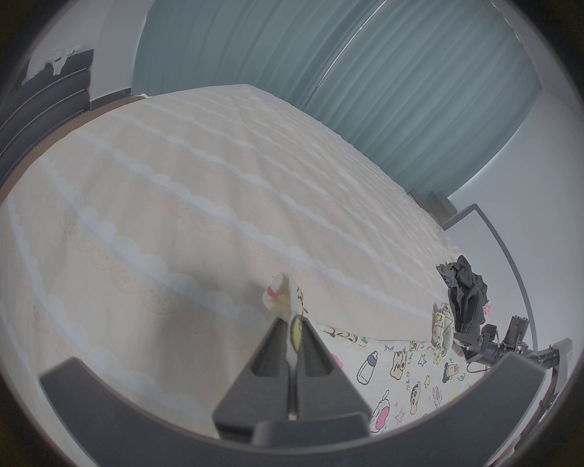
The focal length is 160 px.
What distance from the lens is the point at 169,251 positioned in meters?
0.107

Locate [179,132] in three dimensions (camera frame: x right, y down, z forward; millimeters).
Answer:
(-175, -157, 187)

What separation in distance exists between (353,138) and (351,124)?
11.2 centimetres

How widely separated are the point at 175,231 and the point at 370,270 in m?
0.252

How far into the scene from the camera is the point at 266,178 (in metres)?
0.220

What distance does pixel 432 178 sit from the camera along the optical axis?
117.6 cm

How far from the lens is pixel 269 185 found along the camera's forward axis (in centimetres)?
21.4

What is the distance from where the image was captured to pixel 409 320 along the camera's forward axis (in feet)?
0.684

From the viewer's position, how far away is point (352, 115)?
3.075ft

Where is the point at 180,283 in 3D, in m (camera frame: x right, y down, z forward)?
(-0.083, 0.037, 0.100)

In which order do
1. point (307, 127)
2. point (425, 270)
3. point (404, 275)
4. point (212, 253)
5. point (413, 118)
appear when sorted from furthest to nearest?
point (413, 118) → point (307, 127) → point (425, 270) → point (404, 275) → point (212, 253)

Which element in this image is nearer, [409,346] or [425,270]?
[409,346]

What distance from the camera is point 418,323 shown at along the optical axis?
0.716 ft

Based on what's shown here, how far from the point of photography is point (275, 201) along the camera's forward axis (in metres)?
0.201

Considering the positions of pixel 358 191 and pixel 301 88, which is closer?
pixel 358 191

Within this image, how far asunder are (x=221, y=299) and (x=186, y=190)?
11.6 centimetres

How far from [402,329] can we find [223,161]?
36.2 centimetres

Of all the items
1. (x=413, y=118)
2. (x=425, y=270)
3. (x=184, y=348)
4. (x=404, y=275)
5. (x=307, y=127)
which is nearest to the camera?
(x=184, y=348)

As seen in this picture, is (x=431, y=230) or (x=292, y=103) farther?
(x=292, y=103)

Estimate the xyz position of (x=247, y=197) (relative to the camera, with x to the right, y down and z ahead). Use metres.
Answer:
(-0.053, -0.042, 0.181)

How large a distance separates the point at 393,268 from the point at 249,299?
273mm

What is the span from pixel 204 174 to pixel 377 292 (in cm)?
28.1

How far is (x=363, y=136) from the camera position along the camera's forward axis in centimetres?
104.2
